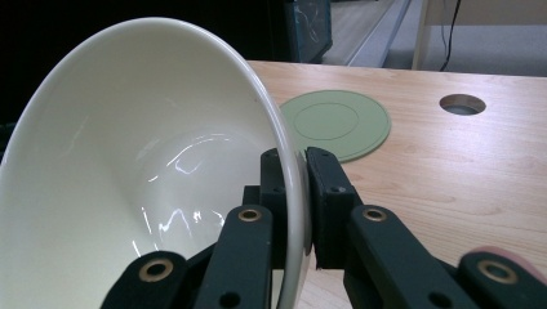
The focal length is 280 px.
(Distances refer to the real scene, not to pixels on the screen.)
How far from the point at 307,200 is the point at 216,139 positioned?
3.79 inches

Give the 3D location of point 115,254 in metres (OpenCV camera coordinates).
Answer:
(-0.093, 0.059, 0.165)

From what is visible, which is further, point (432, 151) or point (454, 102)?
point (454, 102)

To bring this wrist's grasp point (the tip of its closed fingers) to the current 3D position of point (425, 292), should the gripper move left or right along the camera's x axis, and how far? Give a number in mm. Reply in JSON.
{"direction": "right", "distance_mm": 17}

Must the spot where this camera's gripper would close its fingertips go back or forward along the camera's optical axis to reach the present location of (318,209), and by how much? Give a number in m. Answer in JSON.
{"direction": "back", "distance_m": 0.035}

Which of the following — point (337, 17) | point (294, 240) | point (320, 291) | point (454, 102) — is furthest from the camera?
point (337, 17)

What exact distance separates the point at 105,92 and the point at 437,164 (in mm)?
297

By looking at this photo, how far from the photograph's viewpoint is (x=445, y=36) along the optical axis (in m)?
1.390

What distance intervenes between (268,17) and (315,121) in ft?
3.833

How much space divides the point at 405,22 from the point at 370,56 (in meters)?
0.548

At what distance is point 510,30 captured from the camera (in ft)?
5.893

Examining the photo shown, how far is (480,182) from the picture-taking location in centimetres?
26.2

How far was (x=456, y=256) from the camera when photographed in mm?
216

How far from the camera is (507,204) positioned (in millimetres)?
241

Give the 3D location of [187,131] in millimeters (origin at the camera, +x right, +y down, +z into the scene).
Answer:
(-51, -13, 168)

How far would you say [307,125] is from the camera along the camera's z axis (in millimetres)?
368

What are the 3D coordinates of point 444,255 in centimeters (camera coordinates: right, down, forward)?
(13.4, 8.0, 21.8)

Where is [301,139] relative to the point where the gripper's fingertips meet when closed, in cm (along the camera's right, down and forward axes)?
(2.6, -2.5, 23.6)

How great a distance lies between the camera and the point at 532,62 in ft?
4.913

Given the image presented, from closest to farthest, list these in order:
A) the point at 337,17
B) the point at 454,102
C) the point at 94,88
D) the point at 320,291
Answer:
the point at 94,88, the point at 320,291, the point at 454,102, the point at 337,17

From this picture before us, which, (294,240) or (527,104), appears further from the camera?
(527,104)

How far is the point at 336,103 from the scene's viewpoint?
395 millimetres

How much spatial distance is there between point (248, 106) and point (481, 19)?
1.521m

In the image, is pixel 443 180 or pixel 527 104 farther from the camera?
pixel 527 104

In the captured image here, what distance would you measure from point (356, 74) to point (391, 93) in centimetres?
8.2

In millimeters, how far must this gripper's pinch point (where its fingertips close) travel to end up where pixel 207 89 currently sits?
64

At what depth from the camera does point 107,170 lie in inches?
6.54
